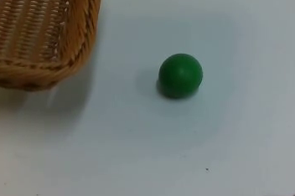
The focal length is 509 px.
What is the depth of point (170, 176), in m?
0.46
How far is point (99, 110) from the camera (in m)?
0.53
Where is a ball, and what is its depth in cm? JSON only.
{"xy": [181, 76], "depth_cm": 49.7}
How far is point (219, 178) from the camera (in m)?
0.45
